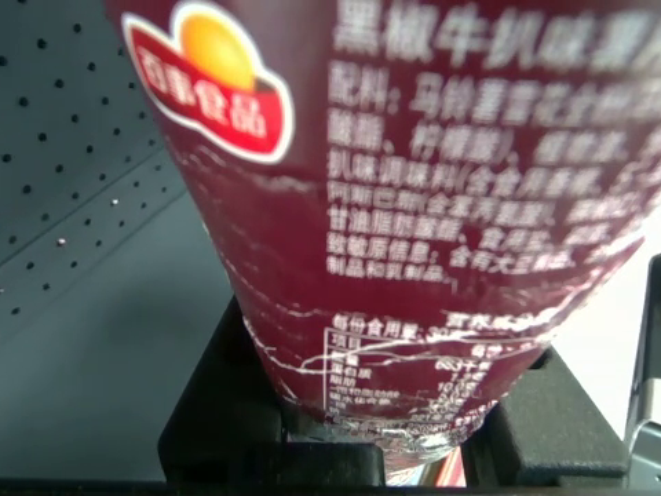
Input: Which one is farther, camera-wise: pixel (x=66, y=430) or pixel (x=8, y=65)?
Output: pixel (x=66, y=430)
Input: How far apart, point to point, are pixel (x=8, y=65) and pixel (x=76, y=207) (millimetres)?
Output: 105
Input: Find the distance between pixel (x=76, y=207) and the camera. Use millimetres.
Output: 323
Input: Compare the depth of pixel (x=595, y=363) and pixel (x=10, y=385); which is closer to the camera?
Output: pixel (x=10, y=385)
